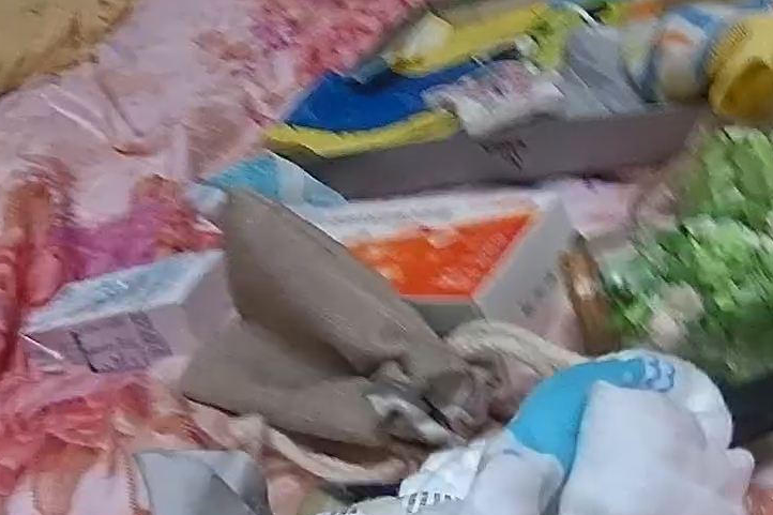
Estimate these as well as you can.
Find the true width of the grey cloth seen at 323,353.
Answer:
6.5 centimetres.
